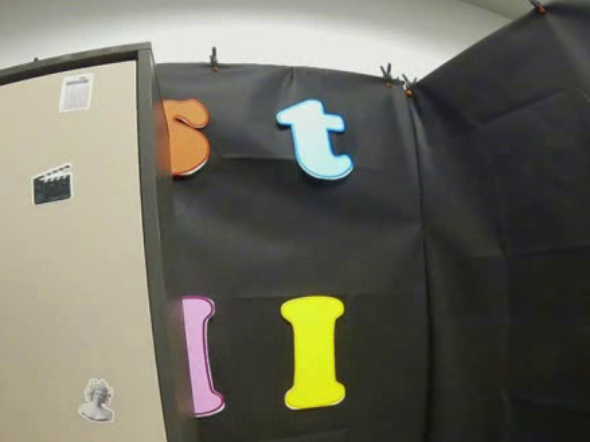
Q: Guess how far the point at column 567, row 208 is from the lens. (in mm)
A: Approximately 651 millimeters.
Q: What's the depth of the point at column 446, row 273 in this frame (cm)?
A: Roughly 94.8 centimeters from the viewpoint.
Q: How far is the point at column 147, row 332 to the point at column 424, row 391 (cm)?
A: 82.4 centimeters or so.
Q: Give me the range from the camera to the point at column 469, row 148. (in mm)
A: Roughly 909 millimeters.
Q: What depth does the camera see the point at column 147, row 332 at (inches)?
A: Somewhere near 13.1 inches.
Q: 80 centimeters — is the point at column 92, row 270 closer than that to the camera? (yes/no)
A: Yes.
